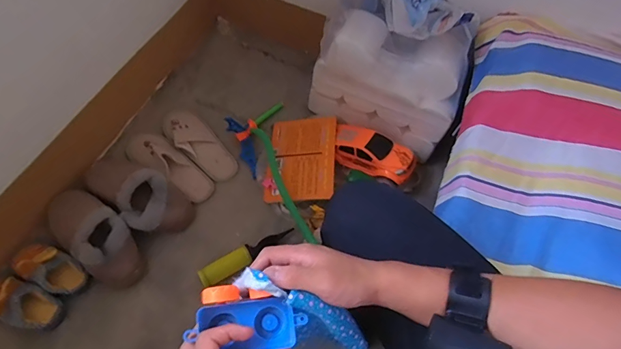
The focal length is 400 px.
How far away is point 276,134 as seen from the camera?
43.86 inches

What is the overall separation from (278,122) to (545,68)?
675 mm

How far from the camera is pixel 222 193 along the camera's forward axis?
101.6 centimetres

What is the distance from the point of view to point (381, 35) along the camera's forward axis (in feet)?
3.16

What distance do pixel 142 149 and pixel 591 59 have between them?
104.5 centimetres

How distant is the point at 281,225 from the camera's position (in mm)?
973

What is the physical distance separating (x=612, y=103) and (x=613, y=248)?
308 millimetres

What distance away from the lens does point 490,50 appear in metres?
0.90

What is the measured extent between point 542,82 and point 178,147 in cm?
84.3

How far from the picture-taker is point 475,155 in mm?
742

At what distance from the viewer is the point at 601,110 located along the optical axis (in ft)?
2.53

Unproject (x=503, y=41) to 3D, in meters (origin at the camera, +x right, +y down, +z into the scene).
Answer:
(0.424, -0.291, 0.882)

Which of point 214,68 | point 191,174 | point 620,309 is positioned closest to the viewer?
point 620,309

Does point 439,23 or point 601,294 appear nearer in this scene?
point 601,294

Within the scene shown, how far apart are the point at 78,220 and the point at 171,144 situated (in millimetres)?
284

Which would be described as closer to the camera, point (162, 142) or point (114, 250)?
point (114, 250)

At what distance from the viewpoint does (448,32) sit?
0.90m

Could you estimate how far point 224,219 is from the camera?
3.180 ft

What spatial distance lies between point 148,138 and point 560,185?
0.92m

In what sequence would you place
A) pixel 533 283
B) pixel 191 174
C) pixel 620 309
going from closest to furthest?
1. pixel 620 309
2. pixel 533 283
3. pixel 191 174

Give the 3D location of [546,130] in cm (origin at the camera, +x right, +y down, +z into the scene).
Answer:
(47.3, -8.8, 80.8)

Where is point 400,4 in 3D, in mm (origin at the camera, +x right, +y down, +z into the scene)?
(181, -344, 813)
